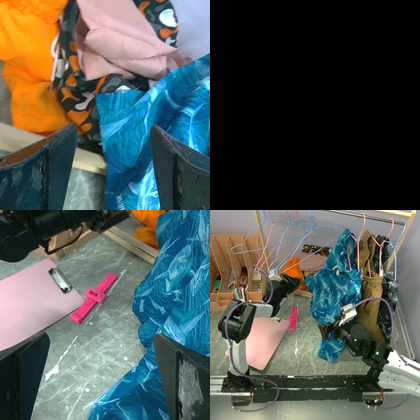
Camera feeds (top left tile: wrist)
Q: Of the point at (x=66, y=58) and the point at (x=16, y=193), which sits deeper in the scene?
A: The point at (x=66, y=58)
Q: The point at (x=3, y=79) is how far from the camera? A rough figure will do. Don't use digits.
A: Twenty-five centimetres
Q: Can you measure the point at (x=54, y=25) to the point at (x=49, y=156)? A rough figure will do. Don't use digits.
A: Twenty centimetres
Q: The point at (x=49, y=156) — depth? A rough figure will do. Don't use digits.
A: Ten centimetres
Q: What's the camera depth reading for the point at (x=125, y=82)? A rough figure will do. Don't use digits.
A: Twenty-four centimetres
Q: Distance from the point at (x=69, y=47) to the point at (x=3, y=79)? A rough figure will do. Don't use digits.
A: Nine centimetres
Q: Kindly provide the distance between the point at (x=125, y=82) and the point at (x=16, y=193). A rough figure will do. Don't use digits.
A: Twenty centimetres
